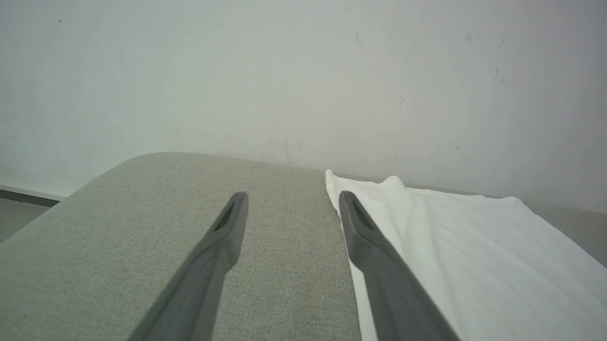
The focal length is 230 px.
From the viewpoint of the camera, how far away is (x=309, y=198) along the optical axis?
338 millimetres

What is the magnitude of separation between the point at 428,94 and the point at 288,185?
1.185 feet

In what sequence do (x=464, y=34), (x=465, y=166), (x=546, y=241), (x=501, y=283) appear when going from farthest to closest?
(x=465, y=166)
(x=464, y=34)
(x=546, y=241)
(x=501, y=283)

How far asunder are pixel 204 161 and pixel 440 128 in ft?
1.652

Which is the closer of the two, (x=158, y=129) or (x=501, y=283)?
(x=501, y=283)

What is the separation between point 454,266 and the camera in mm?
243

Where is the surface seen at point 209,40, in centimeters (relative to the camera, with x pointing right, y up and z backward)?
(-19.4, 26.2, -48.6)

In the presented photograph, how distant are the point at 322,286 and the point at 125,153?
2.247 feet

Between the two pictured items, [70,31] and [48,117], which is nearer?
[70,31]

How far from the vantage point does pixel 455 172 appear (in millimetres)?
561

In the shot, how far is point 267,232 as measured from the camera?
27.5cm

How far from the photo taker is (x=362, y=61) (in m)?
0.474

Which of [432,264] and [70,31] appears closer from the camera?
[432,264]

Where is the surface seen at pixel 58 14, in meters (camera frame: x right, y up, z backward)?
(-0.548, 0.337, -0.487)

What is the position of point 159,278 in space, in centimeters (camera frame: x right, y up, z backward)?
(-13.5, -10.9, -21.8)

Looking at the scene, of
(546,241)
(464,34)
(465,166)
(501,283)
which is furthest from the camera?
(465,166)

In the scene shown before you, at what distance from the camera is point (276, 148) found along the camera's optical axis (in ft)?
1.924

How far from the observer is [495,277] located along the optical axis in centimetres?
23.0

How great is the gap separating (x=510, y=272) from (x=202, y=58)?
619 millimetres

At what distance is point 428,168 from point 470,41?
27.8 cm

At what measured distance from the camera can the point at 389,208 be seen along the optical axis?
31.8 cm

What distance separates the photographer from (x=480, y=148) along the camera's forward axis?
528 millimetres

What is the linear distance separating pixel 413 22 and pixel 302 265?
0.468 m
